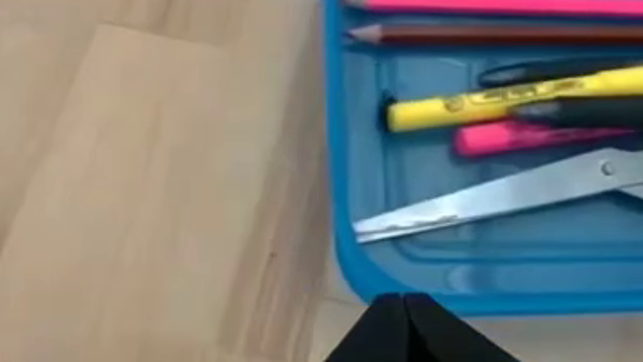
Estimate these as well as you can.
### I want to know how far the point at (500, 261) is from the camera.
0.175 m from the camera.

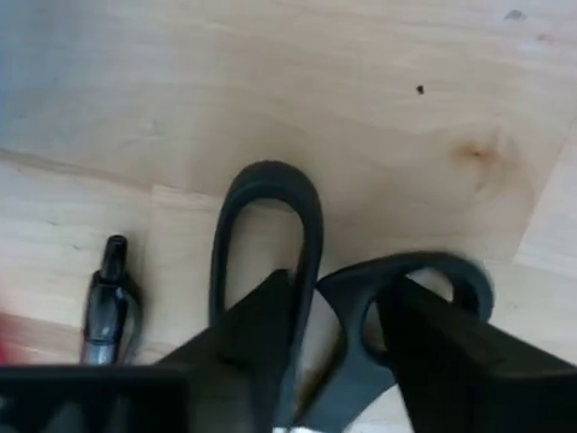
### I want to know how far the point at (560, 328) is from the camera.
0.103 m from the camera.

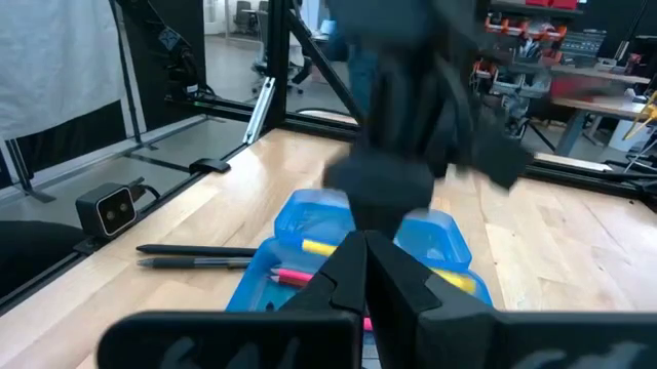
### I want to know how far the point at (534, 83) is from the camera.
1.691 m from the camera.

